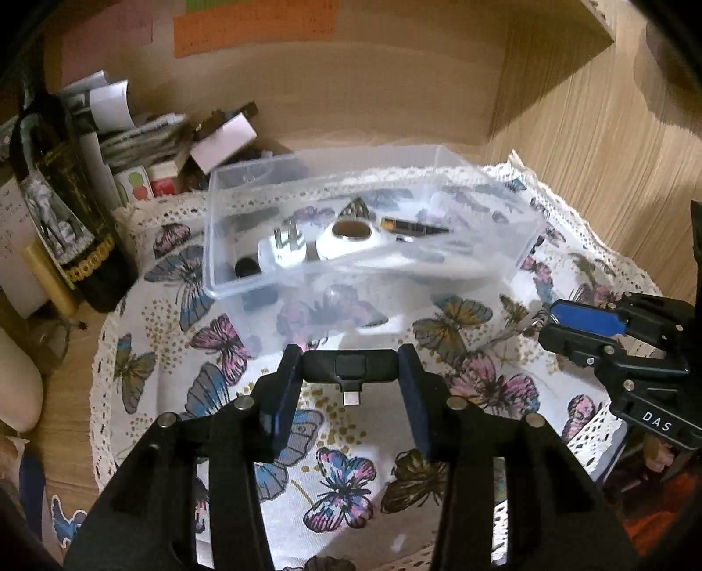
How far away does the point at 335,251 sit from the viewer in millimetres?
200

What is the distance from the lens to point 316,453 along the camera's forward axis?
13.0cm

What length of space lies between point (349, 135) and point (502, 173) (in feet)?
0.890

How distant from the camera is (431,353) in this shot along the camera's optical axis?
180mm

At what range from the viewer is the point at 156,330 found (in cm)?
17.1

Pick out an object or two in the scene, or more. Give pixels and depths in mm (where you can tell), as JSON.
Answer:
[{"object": "dark wine bottle", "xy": [66, 211]}, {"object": "clear plastic box", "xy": [228, 289]}, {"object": "black-and-gold stick", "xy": [412, 226], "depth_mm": 262}, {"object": "black USB-C adapter", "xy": [349, 371], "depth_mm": 113}, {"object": "white plug charger", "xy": [285, 250], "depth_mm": 196}]

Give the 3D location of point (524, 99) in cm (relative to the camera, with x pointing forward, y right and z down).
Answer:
(30.9, 29.7, -31.5)

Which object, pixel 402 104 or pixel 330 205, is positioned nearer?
pixel 330 205

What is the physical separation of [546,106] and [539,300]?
1.087 ft

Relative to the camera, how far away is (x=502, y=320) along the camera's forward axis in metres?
0.203

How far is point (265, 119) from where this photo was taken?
297mm

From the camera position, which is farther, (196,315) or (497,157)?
(497,157)

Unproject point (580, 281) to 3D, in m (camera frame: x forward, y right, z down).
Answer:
(0.224, 0.260, -0.003)

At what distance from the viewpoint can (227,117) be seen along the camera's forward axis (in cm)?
23.2

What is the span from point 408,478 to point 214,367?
14.0cm

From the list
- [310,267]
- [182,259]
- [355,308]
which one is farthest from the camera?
[182,259]

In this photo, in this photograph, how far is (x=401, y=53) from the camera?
278 millimetres

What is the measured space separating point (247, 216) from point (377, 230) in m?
0.148
